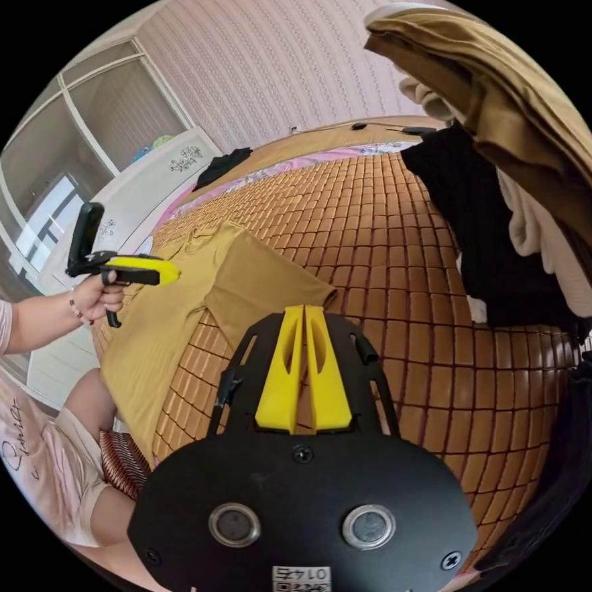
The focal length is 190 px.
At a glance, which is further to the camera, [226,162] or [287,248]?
[226,162]

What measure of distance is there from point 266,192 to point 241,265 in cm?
35.0

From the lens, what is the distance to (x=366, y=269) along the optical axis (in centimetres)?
24.4

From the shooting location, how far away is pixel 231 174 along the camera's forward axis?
106.2 centimetres

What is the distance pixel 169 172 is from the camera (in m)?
1.214

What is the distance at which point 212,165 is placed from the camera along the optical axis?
128.7 centimetres

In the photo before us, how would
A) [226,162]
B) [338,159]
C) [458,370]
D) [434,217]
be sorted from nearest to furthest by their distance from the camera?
[458,370], [434,217], [338,159], [226,162]

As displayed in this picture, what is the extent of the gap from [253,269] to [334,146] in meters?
0.718

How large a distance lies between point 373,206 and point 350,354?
0.336 metres

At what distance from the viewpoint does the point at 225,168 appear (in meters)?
1.236

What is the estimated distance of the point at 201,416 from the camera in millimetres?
209

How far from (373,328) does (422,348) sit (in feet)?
0.191

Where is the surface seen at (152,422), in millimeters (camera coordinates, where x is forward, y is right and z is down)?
(225, -255, 215)

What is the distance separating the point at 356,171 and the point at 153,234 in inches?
53.61

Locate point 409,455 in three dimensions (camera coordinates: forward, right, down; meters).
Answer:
(0.036, 0.033, 0.046)

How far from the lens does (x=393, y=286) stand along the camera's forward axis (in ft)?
0.695

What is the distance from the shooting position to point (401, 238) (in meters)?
0.251

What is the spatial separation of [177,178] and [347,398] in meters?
1.954

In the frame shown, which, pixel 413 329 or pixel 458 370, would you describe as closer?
pixel 458 370

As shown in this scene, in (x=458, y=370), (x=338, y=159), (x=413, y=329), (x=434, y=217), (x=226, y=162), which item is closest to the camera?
(x=458, y=370)

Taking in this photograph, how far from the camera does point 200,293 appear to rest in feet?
1.218

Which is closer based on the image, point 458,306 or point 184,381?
point 458,306

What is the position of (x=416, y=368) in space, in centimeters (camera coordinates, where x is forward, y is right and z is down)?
(15.3, 11.9, 7.0)
